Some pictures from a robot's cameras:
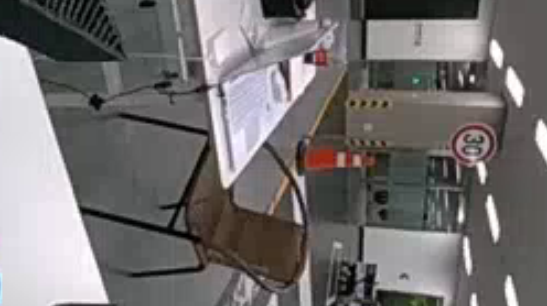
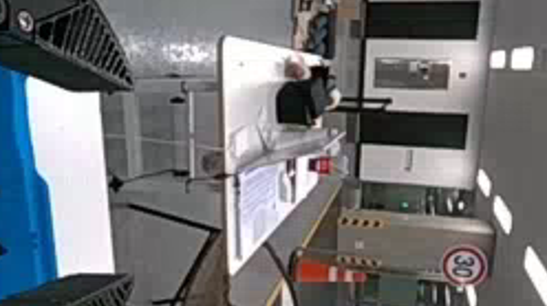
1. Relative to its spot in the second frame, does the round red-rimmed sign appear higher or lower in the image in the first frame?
Higher
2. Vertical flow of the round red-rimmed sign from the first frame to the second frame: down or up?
Down
